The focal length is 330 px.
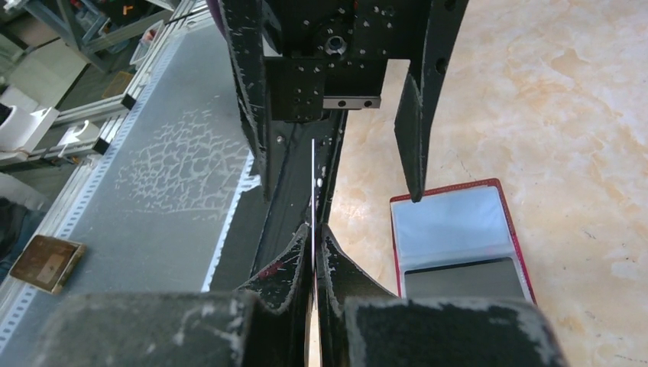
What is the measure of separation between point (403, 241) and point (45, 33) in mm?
6642

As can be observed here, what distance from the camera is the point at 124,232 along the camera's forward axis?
0.499m

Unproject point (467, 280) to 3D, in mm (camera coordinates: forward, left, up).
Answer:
(261, -113, -75)

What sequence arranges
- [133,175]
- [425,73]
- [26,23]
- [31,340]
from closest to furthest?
1. [425,73]
2. [31,340]
3. [133,175]
4. [26,23]

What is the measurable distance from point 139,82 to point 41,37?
233.59 inches

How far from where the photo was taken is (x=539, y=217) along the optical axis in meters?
0.276

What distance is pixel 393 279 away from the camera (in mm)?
302

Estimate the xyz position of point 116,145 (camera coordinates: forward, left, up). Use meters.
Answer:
(0.658, 0.417, 0.081)

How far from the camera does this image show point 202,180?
48.3cm

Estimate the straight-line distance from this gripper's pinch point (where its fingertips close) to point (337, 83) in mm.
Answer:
132

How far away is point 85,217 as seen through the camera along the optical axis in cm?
56.5

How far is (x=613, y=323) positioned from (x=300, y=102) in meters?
0.264

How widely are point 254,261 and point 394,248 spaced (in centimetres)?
15.8

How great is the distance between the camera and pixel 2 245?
0.799 metres

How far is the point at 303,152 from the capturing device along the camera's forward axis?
1.412 feet

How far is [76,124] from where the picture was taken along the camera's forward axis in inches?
30.27

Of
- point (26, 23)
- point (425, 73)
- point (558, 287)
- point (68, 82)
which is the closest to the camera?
point (425, 73)

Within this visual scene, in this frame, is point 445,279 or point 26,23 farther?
point 26,23

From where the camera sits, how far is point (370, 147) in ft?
1.289

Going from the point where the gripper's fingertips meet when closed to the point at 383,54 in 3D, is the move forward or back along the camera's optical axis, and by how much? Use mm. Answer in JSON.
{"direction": "forward", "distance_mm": 62}

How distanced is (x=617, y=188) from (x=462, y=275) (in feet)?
0.469

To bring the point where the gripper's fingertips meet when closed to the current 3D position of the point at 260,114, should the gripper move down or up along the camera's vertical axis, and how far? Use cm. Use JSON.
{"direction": "up", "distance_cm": 6.1}

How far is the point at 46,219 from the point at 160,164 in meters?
0.284

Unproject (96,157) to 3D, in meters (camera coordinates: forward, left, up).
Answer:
(0.658, 0.458, 0.058)

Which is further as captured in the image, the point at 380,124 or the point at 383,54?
the point at 380,124

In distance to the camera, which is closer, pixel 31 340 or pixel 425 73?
pixel 425 73

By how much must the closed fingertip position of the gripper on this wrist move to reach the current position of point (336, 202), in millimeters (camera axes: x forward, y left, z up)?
(224, -18, 1)
